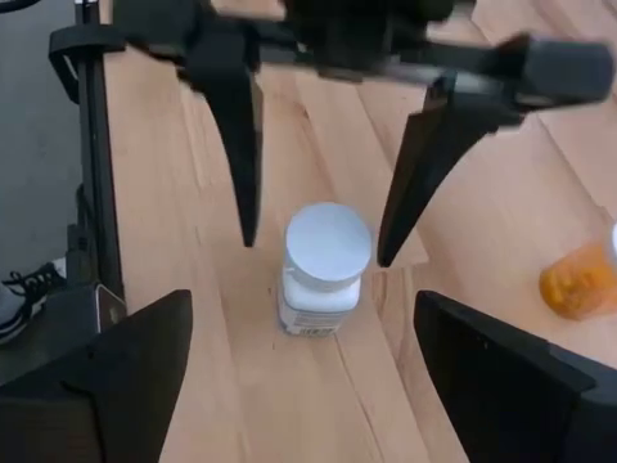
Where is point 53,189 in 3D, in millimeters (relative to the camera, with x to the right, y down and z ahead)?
(-784, -129, 1212)

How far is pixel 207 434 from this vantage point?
21.7 cm

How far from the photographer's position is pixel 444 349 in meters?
0.095

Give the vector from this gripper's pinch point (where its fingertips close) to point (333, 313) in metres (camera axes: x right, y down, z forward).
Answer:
(0.011, 0.020, 0.090)

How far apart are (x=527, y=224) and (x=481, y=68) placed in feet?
0.559

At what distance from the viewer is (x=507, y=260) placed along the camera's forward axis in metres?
0.289

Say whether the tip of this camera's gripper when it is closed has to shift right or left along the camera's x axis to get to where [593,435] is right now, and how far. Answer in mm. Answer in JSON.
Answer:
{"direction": "right", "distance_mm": 38}

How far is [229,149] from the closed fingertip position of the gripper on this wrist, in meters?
0.087

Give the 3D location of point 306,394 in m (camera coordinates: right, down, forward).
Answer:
(-0.002, 0.091, 0.233)

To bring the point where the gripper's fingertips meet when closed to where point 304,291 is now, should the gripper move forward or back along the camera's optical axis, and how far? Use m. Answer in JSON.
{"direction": "forward", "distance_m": 0.081}

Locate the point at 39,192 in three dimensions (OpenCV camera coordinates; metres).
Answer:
(-0.824, -0.120, 1.201)

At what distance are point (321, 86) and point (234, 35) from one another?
200 millimetres

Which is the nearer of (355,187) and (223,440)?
(223,440)

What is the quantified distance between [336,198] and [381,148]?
0.191 ft

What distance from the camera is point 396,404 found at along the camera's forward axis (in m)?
0.237

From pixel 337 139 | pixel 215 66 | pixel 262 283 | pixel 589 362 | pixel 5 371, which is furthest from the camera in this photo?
pixel 5 371

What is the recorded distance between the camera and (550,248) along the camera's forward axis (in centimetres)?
29.7

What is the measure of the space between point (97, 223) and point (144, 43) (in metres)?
0.161

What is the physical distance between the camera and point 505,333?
0.270 ft

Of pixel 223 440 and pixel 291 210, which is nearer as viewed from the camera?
pixel 223 440

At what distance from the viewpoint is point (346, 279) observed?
0.587ft

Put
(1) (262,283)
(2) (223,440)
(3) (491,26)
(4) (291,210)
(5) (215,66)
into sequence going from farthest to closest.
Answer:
(3) (491,26) → (4) (291,210) → (1) (262,283) → (2) (223,440) → (5) (215,66)

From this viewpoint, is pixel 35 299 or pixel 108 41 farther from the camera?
pixel 35 299

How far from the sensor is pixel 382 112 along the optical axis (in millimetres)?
336

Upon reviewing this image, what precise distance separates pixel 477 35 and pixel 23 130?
1428 mm

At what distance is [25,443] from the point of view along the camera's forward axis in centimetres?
4.1
